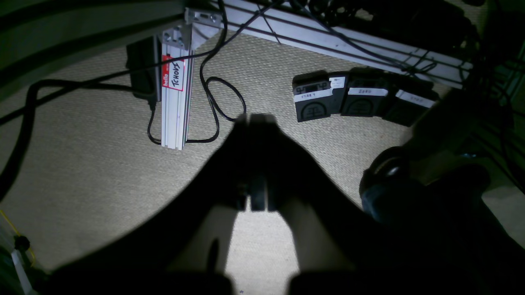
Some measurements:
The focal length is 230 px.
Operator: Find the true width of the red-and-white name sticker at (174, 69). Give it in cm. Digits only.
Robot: 5.2
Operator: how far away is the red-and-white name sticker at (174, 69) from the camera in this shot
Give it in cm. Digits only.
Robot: 52.7
